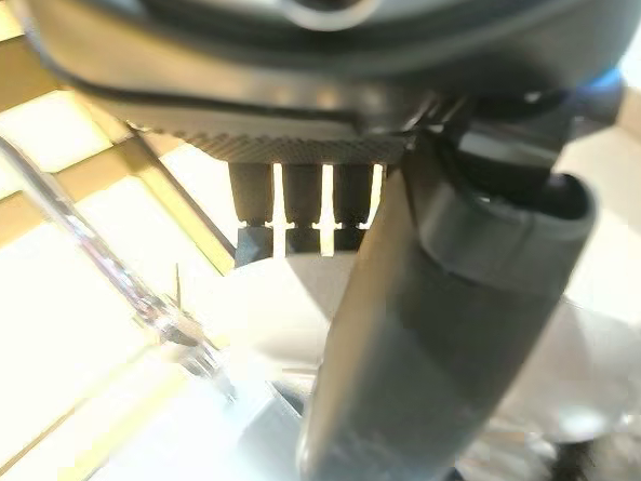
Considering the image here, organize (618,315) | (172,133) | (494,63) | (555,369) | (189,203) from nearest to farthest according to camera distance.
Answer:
(494,63)
(172,133)
(555,369)
(618,315)
(189,203)

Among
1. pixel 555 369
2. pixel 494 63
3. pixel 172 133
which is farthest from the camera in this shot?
pixel 555 369

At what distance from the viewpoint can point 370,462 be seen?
79mm

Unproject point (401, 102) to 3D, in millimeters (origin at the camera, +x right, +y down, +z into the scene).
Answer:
(12, -20, 49)

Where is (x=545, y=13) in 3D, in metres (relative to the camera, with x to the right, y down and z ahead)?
(0.026, -0.026, 0.038)

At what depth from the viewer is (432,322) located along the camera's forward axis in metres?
0.059

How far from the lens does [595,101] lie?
61mm

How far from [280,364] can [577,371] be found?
0.106 meters

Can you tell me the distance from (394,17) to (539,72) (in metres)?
0.022

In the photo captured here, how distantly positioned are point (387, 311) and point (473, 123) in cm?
3.5

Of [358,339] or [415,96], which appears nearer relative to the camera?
[415,96]

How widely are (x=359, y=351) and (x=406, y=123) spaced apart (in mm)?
45

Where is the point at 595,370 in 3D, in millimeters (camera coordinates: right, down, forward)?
(100, 47, 115)

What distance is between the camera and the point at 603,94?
6.2 centimetres

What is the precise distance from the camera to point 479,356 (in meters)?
0.061

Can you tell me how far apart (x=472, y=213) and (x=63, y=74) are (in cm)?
6.5

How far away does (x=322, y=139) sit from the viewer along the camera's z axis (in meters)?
0.062

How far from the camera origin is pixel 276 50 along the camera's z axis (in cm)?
4.2

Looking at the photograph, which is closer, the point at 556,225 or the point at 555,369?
the point at 556,225

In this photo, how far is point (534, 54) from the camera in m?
0.041

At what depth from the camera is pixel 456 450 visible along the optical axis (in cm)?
7.5

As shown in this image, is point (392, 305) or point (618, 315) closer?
point (392, 305)

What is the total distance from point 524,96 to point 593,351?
0.377 ft
